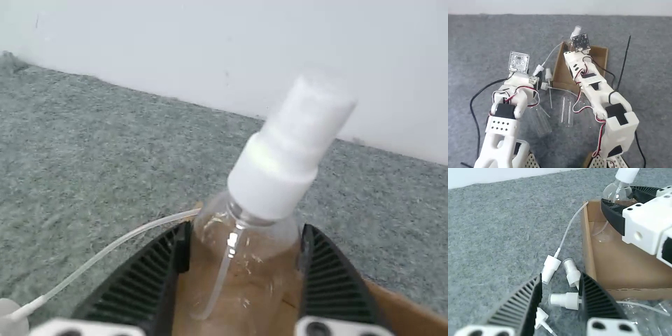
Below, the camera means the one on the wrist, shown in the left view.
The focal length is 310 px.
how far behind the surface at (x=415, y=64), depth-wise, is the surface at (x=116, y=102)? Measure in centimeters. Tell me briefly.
8.1 centimetres farther.
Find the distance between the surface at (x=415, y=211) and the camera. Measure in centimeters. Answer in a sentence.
The camera is 26.4 centimetres from the surface at (x=415, y=211).
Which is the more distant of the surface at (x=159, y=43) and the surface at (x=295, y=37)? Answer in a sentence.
The surface at (x=159, y=43) is deeper.
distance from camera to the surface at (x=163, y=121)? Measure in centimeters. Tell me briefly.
Close to 32.9 centimetres.
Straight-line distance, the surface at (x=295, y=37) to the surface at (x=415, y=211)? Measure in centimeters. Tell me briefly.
18.1 centimetres or so.
